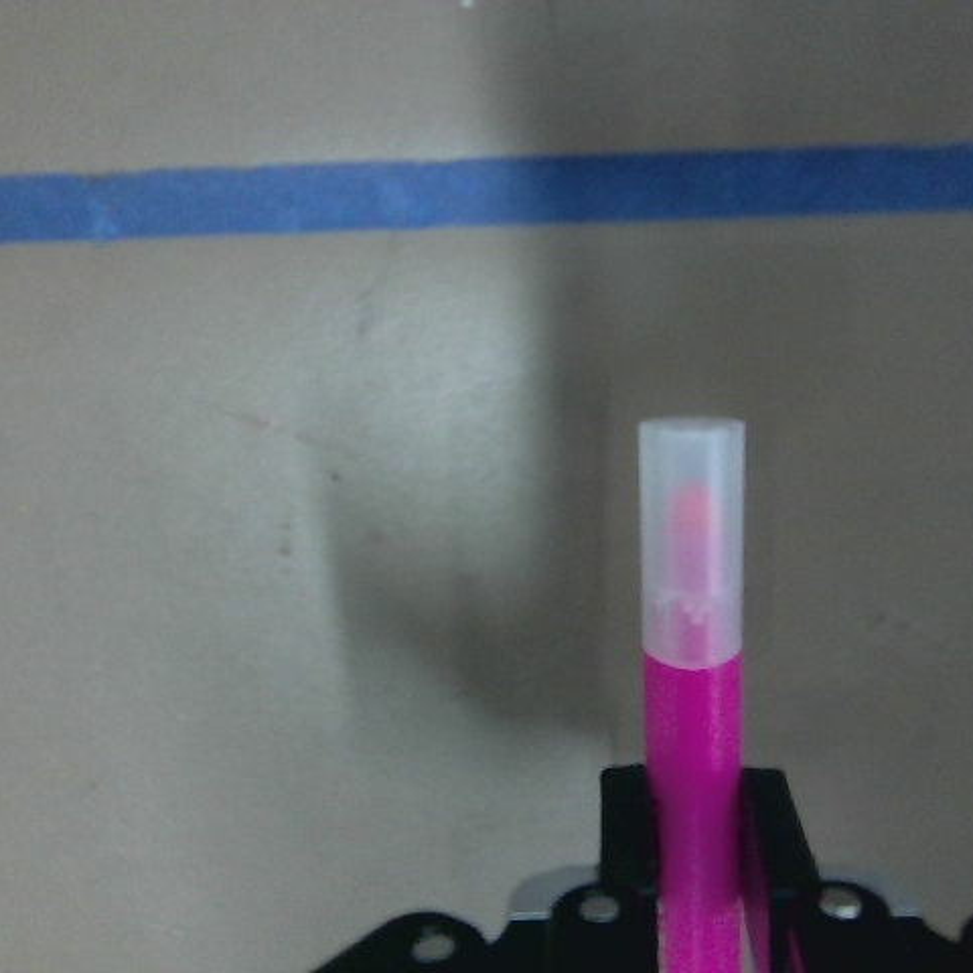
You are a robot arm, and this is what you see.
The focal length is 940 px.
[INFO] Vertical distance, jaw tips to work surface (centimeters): 2.9
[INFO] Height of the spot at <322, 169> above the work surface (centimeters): 0.0
